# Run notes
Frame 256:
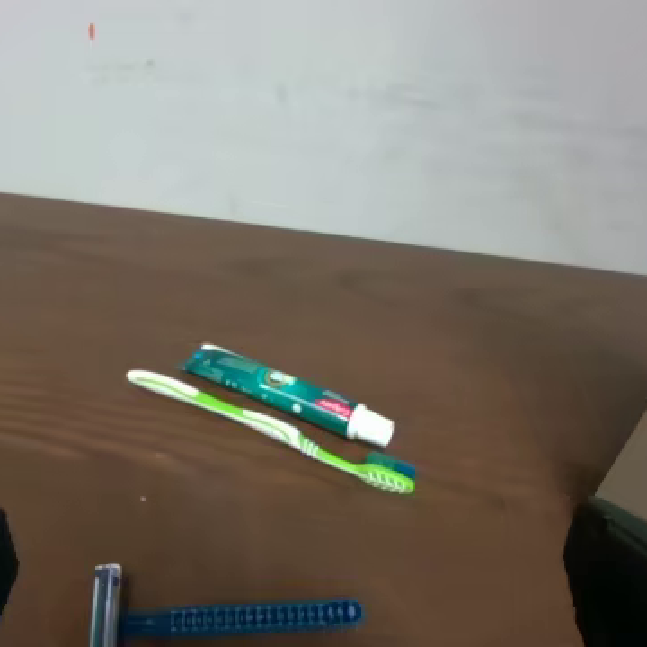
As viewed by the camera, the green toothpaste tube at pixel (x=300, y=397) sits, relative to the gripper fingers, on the right.
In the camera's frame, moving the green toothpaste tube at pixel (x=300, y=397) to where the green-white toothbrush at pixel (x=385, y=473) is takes 0.045 m to the right, 0.038 m down and 0.033 m back.
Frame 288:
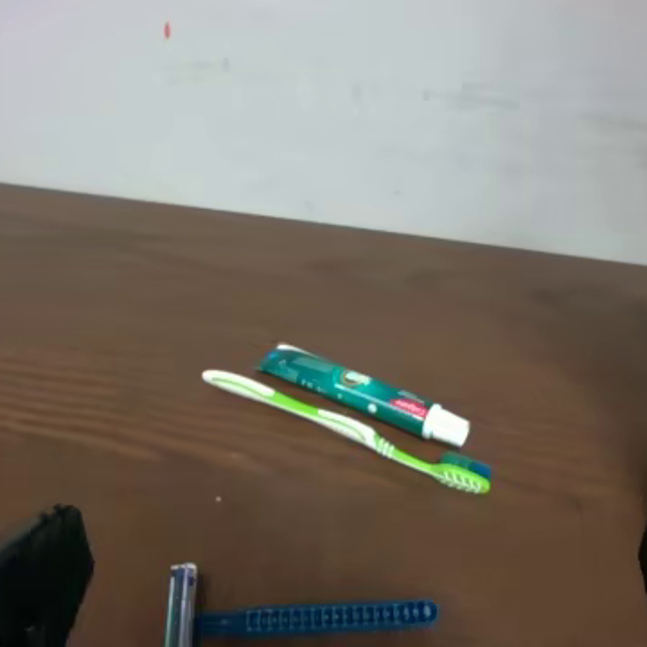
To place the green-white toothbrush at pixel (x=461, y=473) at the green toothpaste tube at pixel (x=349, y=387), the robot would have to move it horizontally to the left in the image.
